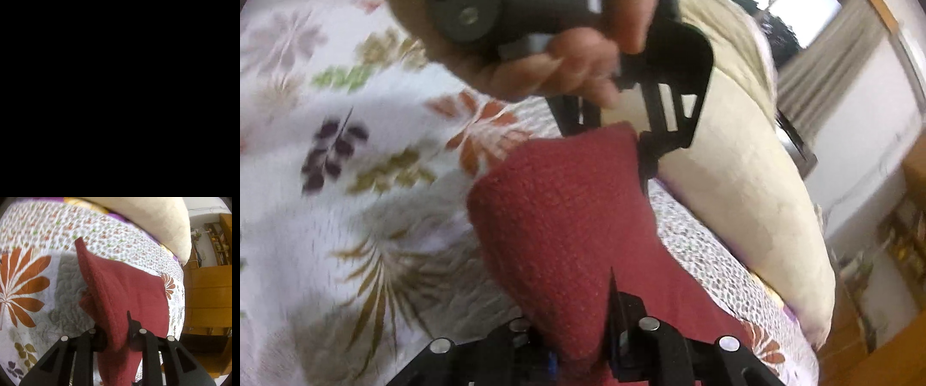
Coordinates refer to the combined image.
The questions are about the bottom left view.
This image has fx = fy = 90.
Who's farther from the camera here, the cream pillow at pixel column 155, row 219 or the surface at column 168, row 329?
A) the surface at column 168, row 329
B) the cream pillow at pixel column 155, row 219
A) the surface at column 168, row 329
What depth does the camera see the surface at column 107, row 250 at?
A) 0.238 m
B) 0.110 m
A) 0.238 m
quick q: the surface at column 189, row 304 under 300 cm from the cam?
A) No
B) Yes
B) Yes
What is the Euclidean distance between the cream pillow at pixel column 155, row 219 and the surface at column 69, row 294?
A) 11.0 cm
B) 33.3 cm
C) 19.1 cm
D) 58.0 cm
B) 33.3 cm
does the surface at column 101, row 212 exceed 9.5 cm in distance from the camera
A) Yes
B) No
A) Yes
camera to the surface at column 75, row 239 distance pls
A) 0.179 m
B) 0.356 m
A) 0.179 m
